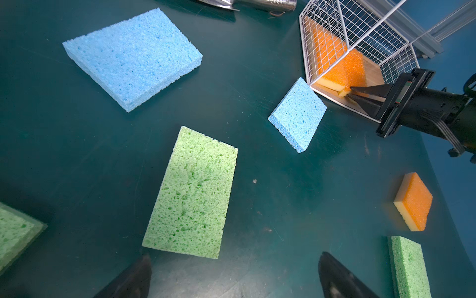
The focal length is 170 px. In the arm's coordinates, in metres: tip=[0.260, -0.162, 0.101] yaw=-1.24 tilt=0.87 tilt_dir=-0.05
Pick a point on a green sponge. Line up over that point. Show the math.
Green sponge: pixel (186, 226)
Going straight down, the gripper lands at: (202, 245)
Gap right in the picture: about -0.016 m
Gap up in the picture: about 0.015 m
Picture right, in the arm's axes = (cos(yaw), sin(yaw)) = (cos(-1.24), sin(-1.24)) = (0.325, -0.946)
Picture up, in the arm's axes = (-sin(yaw), cos(yaw)) = (0.946, 0.325)
Move = gap right * picture right + gap up * picture up = -0.016 * (0.325, -0.946) + 0.015 * (0.946, 0.325) = (0.009, 0.020) m
New position = tip + move = (0.260, -0.162) + (0.009, 0.020) = (0.269, -0.142) m
Length of the move = sqrt(0.009^2 + 0.020^2) = 0.022 m
Lined up to begin with (within 0.02 m)? 0.022 >= 0.02, so no
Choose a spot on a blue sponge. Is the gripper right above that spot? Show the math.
Blue sponge: pixel (139, 54)
Going straight down, the gripper lands at: (202, 245)
Gap right in the picture: about -0.079 m
Gap up in the picture: about 0.182 m
Picture right, in the arm's axes = (cos(yaw), sin(yaw)) = (cos(-1.24), sin(-1.24)) = (0.325, -0.946)
Picture up, in the arm's axes = (-sin(yaw), cos(yaw)) = (0.946, 0.325)
Move = gap right * picture right + gap up * picture up = -0.079 * (0.325, -0.946) + 0.182 * (0.946, 0.325) = (0.146, 0.134) m
New position = tip + move = (0.260, -0.162) + (0.146, 0.134) = (0.406, -0.028) m
Length of the move = sqrt(0.146^2 + 0.134^2) = 0.198 m
Lined up (within 0.02 m)? 0.198 >= 0.02, so no
